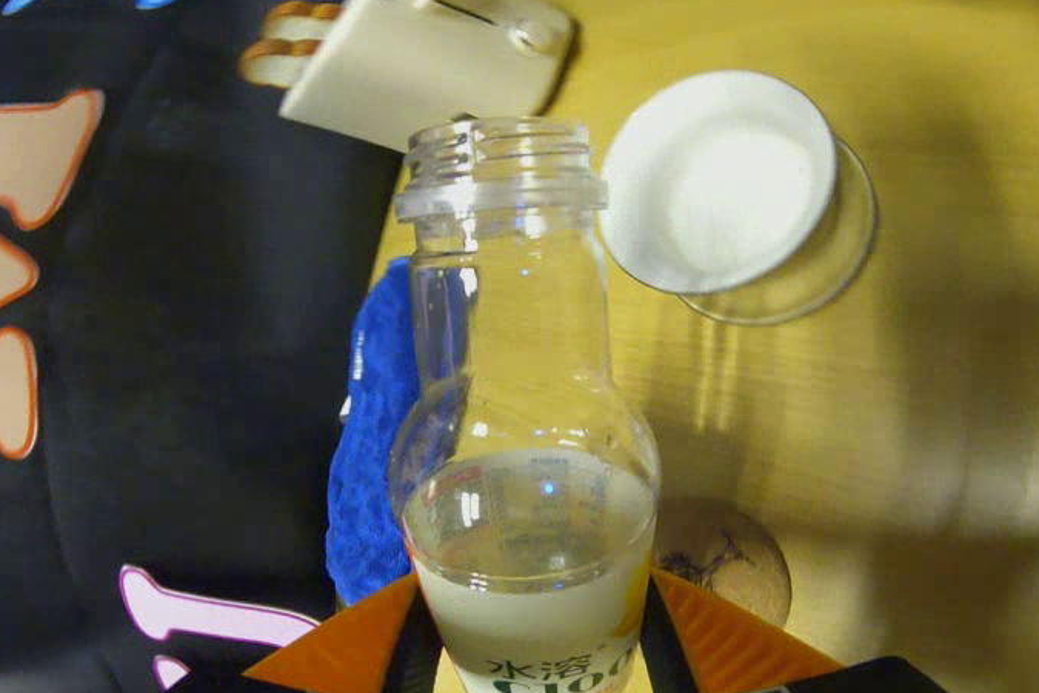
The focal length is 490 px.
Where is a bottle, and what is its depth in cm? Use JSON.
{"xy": [522, 455], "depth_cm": 8.8}
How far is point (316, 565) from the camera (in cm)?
46.3
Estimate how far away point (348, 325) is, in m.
0.458
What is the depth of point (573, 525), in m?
0.089
